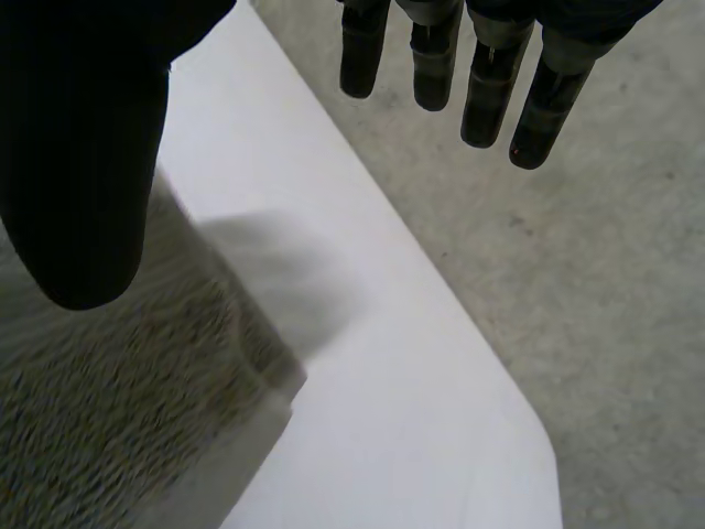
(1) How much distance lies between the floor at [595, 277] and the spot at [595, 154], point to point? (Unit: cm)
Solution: Straight line: 14.0 centimetres.
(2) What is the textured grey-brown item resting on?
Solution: It is resting on the smooth white surface.
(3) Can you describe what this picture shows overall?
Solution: A black robot hand hovers at the top of the view, with four fingers on the right and a thicker digit on the left. Below it is a smooth white surface with a textured grey-brown item, possibly a folded towel, at the lower left. A speckled grey floor fills the right side.
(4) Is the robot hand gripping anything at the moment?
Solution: No, the hand looks open and isn't gripping anything.
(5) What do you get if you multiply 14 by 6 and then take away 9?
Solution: 75
